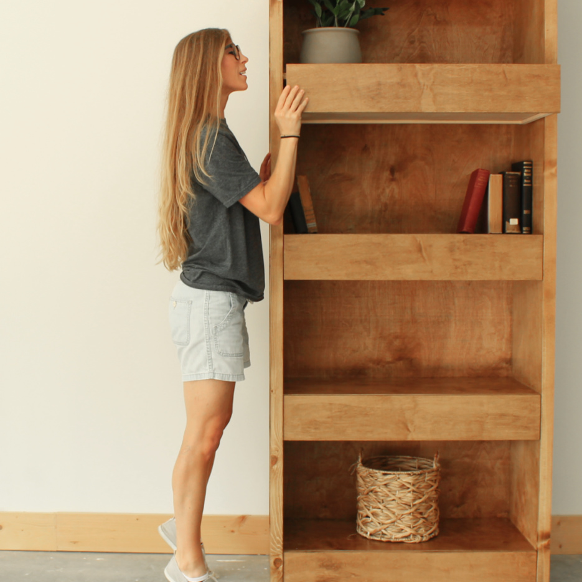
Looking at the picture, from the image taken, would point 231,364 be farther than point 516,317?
No

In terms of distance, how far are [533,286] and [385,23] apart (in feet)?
3.28

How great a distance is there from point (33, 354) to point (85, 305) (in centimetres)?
26

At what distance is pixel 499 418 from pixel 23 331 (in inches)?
64.4

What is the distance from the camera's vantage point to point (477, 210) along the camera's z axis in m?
2.21

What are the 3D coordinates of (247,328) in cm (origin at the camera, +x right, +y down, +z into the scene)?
(-15, 13, 248)

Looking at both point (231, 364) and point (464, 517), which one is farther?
point (464, 517)

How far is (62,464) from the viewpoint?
2541 mm

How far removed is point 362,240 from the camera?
2070mm

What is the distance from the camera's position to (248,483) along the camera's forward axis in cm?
252

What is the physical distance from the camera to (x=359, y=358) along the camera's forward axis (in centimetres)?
244

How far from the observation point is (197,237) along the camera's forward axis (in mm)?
2018

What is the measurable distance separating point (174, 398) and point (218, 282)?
26.5 inches

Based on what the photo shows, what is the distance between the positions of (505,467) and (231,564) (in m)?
0.99

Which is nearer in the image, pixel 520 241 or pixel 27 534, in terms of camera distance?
pixel 520 241

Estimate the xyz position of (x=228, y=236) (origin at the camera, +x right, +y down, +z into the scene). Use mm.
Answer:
(-178, -156, 2003)

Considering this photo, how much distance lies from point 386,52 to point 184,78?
747 mm

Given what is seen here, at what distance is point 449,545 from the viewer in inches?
87.7

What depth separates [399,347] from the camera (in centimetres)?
244

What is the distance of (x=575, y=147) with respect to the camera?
240 cm

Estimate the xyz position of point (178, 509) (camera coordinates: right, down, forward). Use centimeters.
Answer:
(-33, 64, 210)
